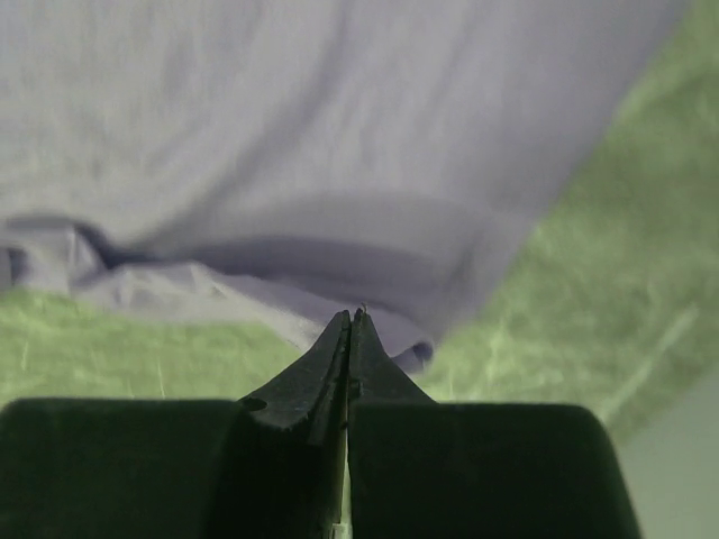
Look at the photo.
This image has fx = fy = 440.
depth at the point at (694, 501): 27.1 cm
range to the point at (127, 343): 27.3 cm
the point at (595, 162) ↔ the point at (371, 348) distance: 13.7 cm
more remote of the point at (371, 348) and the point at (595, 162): the point at (595, 162)
